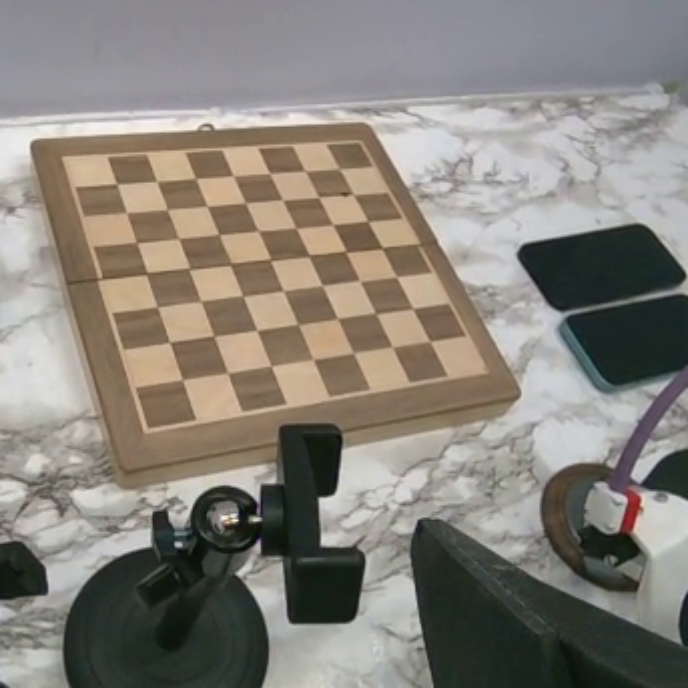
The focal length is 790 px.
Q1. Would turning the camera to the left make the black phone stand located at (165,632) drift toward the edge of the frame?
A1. No.

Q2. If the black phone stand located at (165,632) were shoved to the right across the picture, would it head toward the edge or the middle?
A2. The middle.

